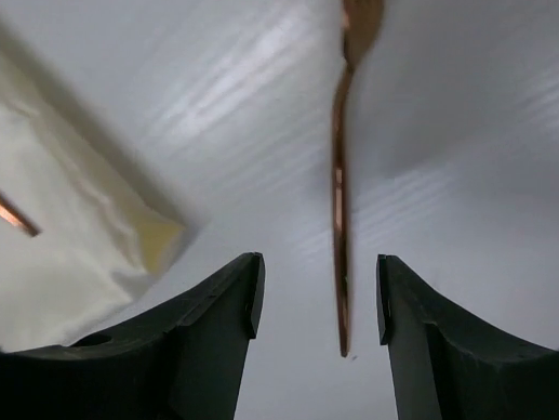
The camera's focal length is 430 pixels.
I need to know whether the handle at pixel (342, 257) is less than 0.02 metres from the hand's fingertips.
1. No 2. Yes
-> 1
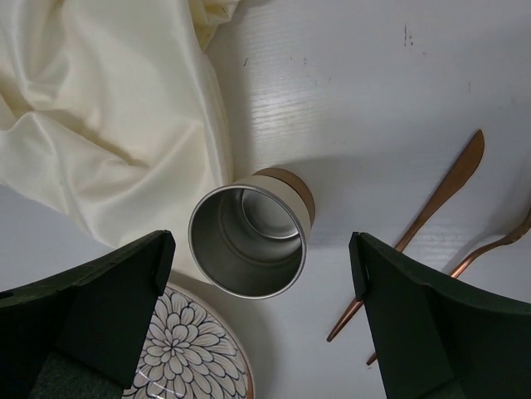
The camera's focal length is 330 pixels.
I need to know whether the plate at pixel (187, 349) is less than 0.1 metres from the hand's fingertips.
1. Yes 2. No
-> 2
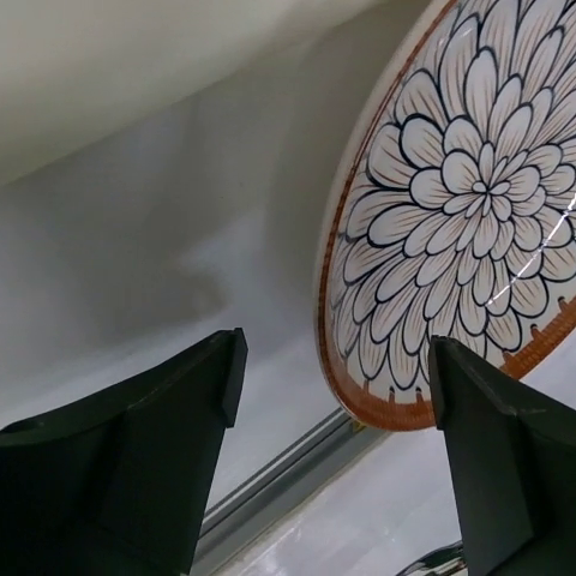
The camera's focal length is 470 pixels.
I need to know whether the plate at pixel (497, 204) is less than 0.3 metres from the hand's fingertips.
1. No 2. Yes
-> 2
